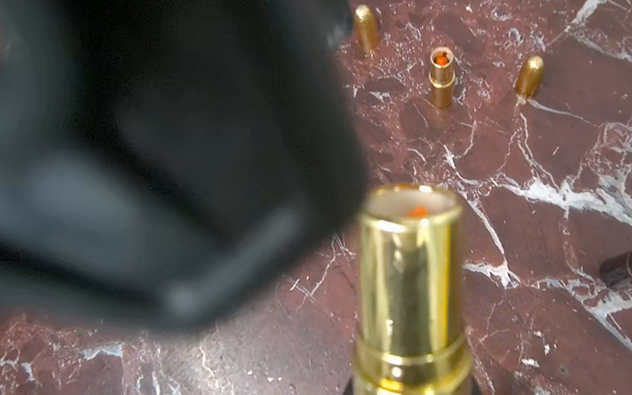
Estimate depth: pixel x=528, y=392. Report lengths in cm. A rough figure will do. The camera is 26 cm from pixel x=528, y=392.
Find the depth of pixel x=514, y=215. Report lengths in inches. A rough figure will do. Somewhere near 11 in.
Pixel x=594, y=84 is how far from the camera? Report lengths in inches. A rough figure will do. It's about 12 in away.
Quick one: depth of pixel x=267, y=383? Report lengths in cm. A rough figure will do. Approximately 31 cm.
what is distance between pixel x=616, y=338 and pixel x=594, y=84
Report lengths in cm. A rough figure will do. ~18 cm
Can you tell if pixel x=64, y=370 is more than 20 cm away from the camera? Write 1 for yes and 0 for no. 1
